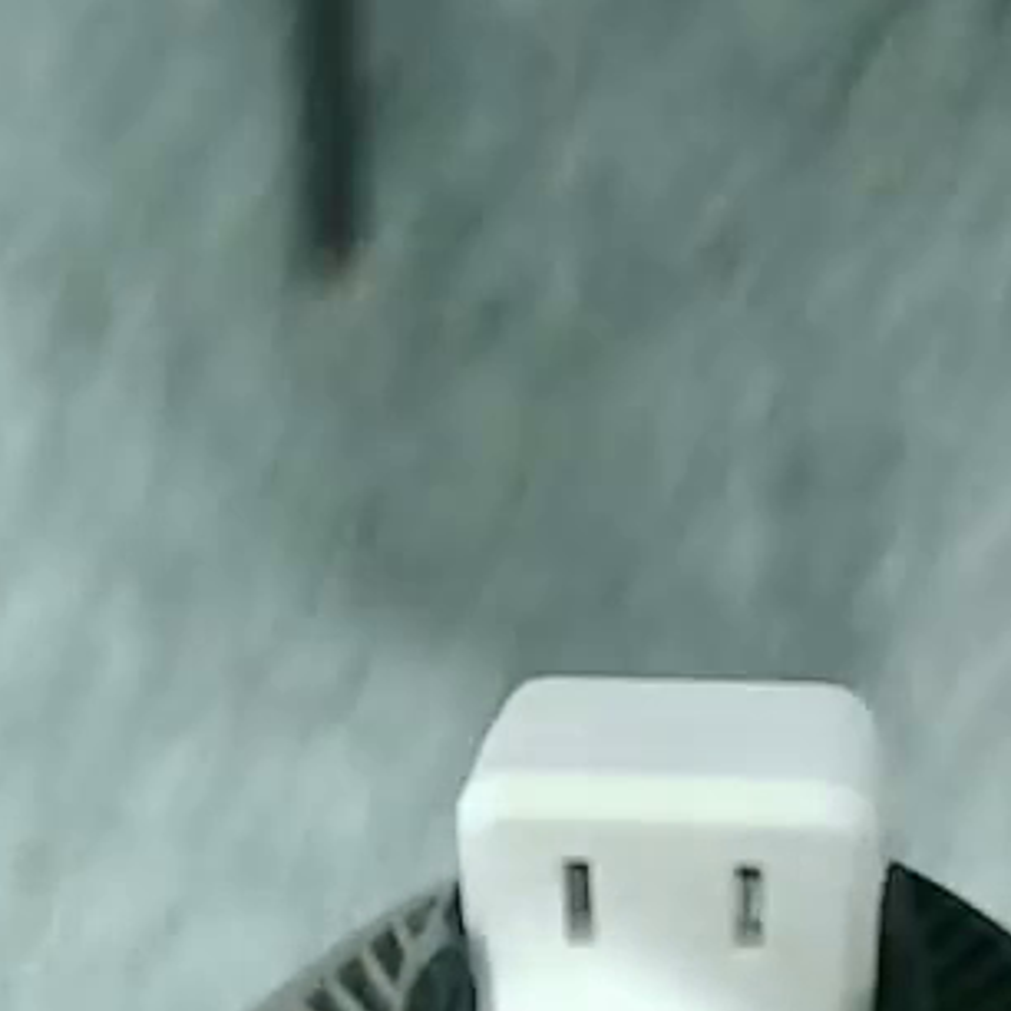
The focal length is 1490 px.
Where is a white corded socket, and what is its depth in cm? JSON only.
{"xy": [669, 837], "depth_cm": 10.6}
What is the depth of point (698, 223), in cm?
13.3
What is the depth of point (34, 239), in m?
0.140
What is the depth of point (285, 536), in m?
0.148
